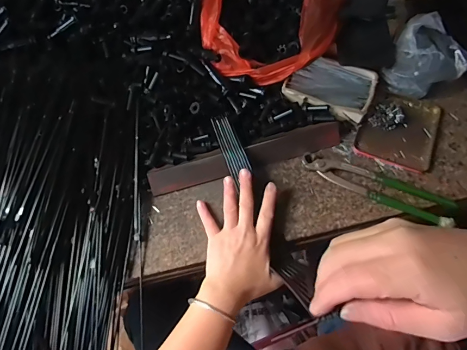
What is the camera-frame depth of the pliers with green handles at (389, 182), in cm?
47.1
